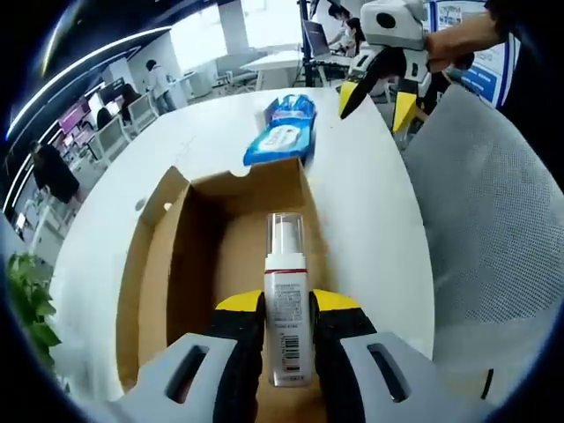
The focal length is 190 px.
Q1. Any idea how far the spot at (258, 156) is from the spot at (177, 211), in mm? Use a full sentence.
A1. Measured in 3D, the distance from the spot at (258, 156) to the spot at (177, 211) is 178 mm.

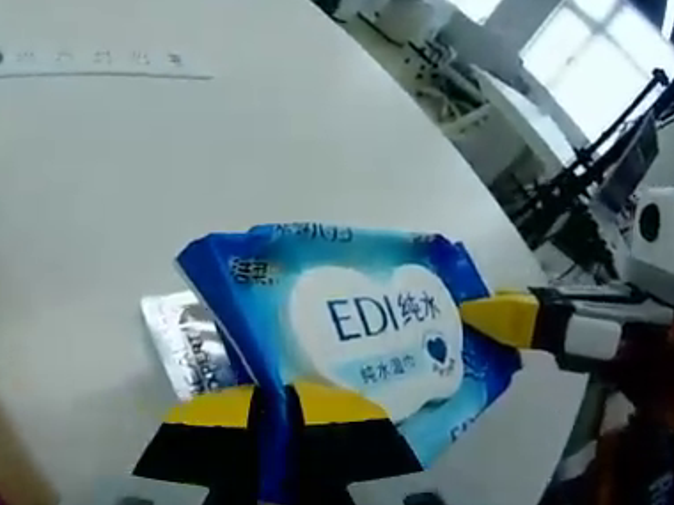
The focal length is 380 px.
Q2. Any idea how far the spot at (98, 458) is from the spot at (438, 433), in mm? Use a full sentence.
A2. Measured in 3D, the distance from the spot at (98, 458) to the spot at (438, 433) is 164 mm.

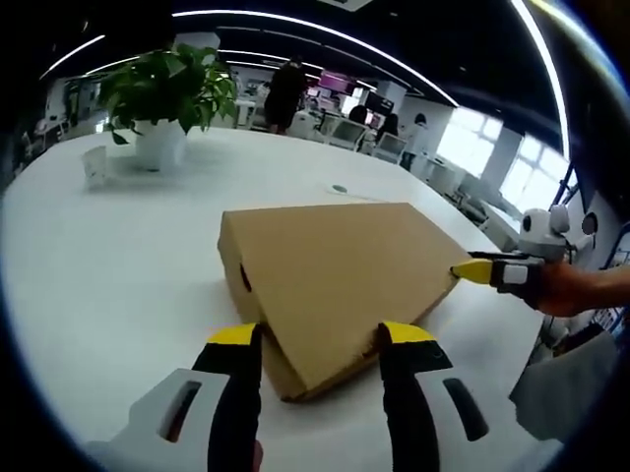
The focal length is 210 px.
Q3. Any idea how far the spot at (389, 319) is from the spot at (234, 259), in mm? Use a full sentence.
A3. Measured in 3D, the distance from the spot at (389, 319) to the spot at (234, 259) is 117 mm.

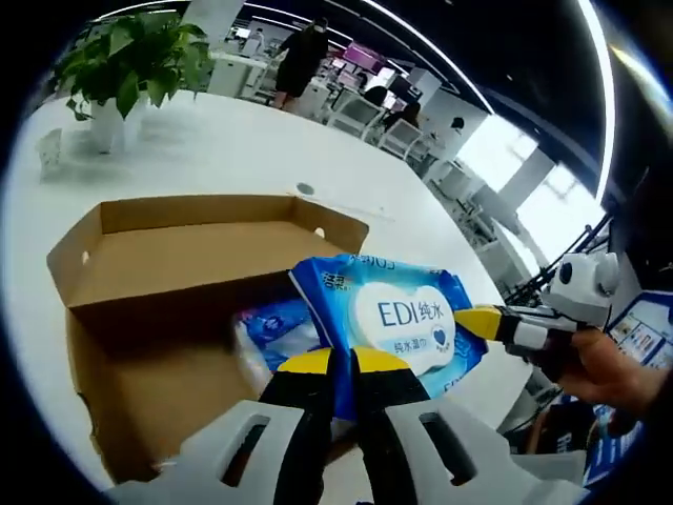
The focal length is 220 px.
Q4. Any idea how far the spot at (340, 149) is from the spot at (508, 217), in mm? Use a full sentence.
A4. Measured in 3D, the distance from the spot at (340, 149) to the spot at (508, 217) is 4624 mm.

